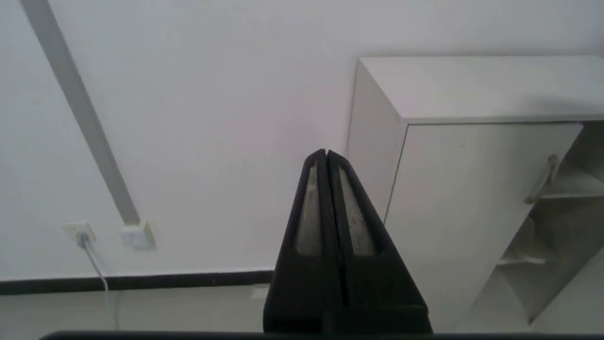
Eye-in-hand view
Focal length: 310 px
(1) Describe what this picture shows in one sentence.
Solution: A black two-fingered gripper points toward a white wall with a dark baseboard, with a white cabinet with its door partly open on the right.
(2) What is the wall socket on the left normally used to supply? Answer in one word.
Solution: Electricity
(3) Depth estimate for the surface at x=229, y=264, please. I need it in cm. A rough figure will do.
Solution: 88 cm.
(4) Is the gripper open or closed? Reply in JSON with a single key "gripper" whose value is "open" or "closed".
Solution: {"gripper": "closed"}
